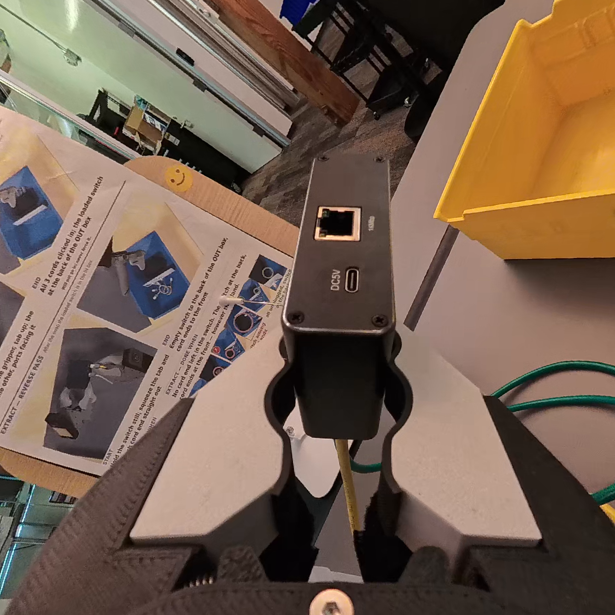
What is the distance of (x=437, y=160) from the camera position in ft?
1.878

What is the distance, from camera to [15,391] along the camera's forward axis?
36.3 centimetres

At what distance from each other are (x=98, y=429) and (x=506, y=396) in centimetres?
39.0

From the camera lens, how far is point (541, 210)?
269mm

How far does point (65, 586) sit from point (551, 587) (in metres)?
0.074

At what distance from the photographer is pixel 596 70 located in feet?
1.199

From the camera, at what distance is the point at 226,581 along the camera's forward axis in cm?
5.3

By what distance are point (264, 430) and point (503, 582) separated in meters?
0.054

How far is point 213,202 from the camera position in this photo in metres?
0.398

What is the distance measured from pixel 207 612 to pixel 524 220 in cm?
32.8

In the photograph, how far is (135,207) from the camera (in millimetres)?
385

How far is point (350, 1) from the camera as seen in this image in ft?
5.568

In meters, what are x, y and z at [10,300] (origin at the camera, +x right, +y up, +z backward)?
(-0.266, 0.002, -0.371)

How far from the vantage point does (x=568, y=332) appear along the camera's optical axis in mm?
298

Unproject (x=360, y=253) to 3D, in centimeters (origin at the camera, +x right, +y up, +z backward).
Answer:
(1.6, 1.4, -10.5)

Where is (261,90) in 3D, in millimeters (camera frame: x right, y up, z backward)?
(-460, 2365, -4584)
